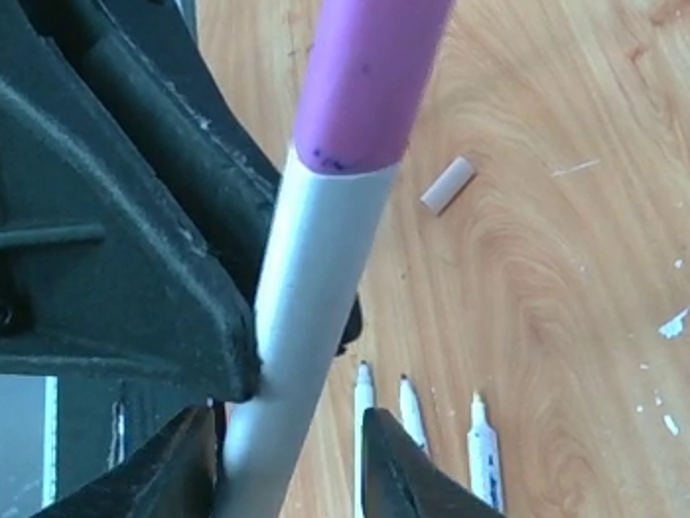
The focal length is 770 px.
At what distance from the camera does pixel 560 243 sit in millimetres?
362

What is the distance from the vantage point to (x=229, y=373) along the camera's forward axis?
10.2 cm

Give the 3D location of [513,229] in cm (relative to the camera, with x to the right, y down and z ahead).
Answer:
(8.1, -1.4, 37.8)

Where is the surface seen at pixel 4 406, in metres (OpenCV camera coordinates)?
(-0.229, 0.099, 0.501)

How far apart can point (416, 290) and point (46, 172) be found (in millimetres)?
277

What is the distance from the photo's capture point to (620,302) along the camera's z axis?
0.34m

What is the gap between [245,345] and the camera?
0.333 ft

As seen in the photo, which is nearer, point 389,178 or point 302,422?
point 389,178

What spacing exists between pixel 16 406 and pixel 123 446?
109 millimetres

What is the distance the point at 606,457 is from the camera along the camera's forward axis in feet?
1.01

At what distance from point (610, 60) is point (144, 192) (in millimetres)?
337

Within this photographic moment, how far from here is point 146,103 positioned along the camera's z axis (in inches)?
5.13

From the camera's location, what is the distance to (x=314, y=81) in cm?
7.9

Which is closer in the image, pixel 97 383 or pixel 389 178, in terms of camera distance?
pixel 389 178

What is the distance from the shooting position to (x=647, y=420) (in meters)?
0.31

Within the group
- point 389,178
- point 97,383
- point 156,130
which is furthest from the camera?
point 97,383

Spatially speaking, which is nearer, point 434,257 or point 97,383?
point 434,257

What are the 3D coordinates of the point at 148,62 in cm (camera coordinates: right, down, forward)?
(-3.3, -3.3, 13.2)

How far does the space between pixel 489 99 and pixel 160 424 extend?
25.6 cm

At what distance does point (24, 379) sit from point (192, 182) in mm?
434

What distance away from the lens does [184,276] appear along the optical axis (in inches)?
4.10

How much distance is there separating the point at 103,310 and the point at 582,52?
341 mm

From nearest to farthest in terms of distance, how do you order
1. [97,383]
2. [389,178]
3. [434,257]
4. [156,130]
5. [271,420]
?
[389,178] → [271,420] → [156,130] → [434,257] → [97,383]
